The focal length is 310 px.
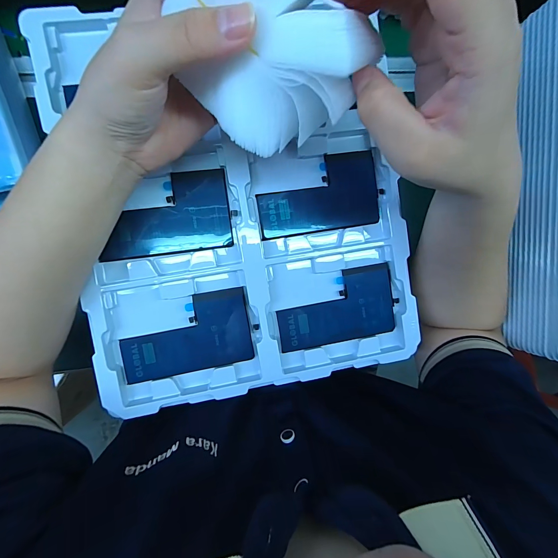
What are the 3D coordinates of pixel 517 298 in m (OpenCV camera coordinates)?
(0.241, 0.020, 0.310)

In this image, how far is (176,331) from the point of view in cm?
26.2

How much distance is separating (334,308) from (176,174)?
0.589 feet

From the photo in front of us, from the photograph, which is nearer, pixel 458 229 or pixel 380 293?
pixel 458 229

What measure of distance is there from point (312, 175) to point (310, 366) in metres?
0.171

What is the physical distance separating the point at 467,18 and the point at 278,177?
16.9 centimetres

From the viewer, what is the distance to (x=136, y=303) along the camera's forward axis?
26.1cm

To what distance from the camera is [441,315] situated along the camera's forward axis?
303 mm

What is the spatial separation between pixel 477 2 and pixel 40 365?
1.127 feet

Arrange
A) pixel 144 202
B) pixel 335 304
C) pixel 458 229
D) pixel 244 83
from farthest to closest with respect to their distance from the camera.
1. pixel 335 304
2. pixel 144 202
3. pixel 458 229
4. pixel 244 83

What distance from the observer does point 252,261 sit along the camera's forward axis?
262 mm

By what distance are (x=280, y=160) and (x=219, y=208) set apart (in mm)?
69

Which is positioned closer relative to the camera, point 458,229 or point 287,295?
point 458,229

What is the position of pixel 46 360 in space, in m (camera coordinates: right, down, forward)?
(-0.190, 0.067, 0.250)

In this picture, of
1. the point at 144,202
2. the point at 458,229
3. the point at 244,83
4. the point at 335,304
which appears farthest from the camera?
the point at 335,304

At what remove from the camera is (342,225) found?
0.278m

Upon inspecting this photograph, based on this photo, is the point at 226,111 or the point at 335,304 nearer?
the point at 226,111

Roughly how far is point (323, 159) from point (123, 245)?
0.610 ft

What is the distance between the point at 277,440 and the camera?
242 mm

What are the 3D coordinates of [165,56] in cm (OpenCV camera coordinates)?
(-5.0, -9.9, 13.6)

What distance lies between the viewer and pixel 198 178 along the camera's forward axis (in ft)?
0.851

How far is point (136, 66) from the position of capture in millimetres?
140

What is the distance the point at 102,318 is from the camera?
0.818 ft
